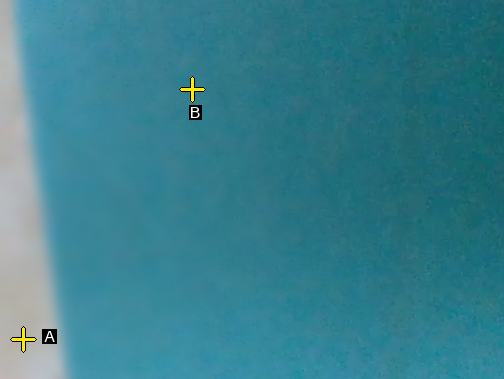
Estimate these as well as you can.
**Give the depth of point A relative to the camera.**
19.3 cm.

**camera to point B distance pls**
Roughly 4.3 cm from the viewpoint.

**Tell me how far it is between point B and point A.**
Around 18.0 cm.

